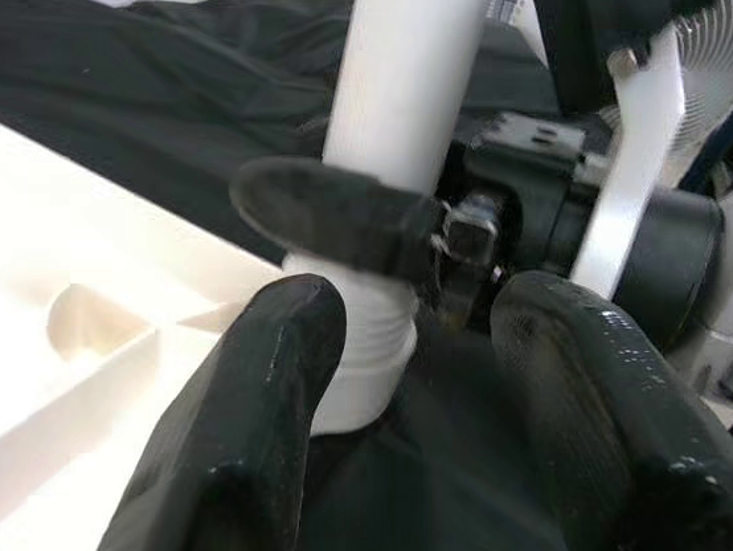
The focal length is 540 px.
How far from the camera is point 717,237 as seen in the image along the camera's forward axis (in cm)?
12.8

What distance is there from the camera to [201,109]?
0.400 metres

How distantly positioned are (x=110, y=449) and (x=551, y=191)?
0.478ft

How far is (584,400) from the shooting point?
0.065 meters

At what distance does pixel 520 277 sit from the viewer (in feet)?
0.314

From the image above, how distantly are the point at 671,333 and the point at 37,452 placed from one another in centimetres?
17.2

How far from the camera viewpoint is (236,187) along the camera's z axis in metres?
0.154

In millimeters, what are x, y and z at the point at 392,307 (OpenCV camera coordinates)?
(8, 10, 165)

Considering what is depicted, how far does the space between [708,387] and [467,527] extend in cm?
8.7

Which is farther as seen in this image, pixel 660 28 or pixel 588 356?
pixel 660 28

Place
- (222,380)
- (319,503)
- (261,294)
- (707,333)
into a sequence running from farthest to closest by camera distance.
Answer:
(319,503)
(707,333)
(261,294)
(222,380)

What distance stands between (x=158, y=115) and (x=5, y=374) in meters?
0.249

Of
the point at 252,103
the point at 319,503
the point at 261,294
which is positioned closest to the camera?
the point at 261,294

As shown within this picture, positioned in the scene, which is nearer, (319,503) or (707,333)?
(707,333)

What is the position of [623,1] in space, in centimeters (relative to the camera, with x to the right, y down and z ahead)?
(5.1, -5.5, 10.4)

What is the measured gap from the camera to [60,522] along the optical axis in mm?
143

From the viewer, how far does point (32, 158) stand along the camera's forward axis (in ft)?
0.799

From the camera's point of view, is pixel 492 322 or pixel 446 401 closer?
pixel 492 322

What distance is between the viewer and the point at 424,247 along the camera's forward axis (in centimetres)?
13.3

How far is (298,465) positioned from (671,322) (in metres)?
0.105

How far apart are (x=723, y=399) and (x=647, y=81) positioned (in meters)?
0.082

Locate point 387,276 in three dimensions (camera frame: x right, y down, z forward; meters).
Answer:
(0.006, 0.000, 0.140)

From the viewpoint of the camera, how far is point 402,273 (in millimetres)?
138
